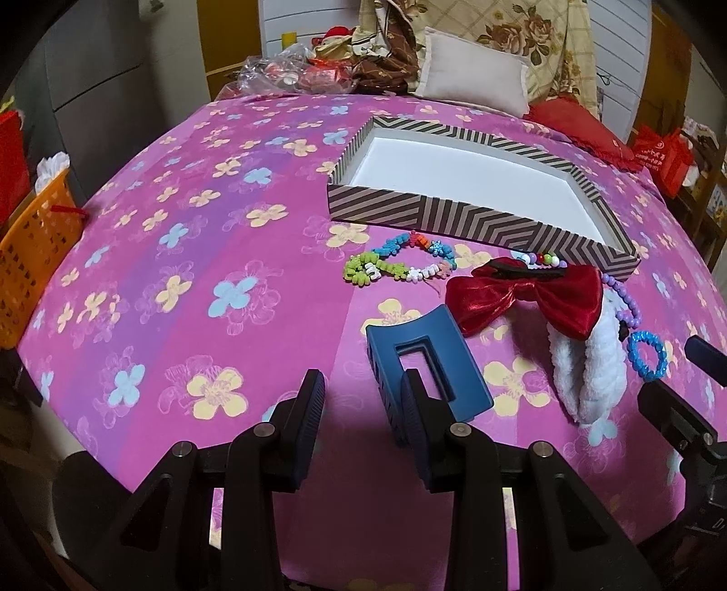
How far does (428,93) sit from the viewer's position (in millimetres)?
714

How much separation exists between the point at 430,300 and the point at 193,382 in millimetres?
171

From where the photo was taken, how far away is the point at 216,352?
0.546 feet

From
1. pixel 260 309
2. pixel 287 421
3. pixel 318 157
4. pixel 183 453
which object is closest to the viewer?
pixel 183 453

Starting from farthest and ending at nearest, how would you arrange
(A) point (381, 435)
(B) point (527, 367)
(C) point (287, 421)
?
1. (B) point (527, 367)
2. (A) point (381, 435)
3. (C) point (287, 421)

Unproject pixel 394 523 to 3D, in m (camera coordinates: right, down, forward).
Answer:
(0.015, 0.110, 0.109)

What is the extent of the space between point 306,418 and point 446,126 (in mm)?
408

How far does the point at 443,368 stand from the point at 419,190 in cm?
21.0

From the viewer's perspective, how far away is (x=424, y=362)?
0.537 feet

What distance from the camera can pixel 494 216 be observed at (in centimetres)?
20.1

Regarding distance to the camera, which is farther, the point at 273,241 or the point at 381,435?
the point at 273,241

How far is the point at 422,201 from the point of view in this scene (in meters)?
0.207

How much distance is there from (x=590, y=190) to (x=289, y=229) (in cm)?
39.7

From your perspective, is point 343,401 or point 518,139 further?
point 518,139

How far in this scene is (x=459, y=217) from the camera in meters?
0.211

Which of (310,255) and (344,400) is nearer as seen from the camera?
(344,400)

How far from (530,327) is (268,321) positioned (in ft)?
0.612

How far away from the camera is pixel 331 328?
0.179 m

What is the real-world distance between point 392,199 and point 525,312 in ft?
0.446

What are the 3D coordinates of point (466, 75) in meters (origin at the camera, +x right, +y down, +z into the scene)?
(0.345, -0.775, 0.655)

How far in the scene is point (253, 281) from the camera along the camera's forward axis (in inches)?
7.99

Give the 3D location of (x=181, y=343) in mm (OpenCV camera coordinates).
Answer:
(-131, 28, 169)

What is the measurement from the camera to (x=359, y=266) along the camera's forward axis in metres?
0.200
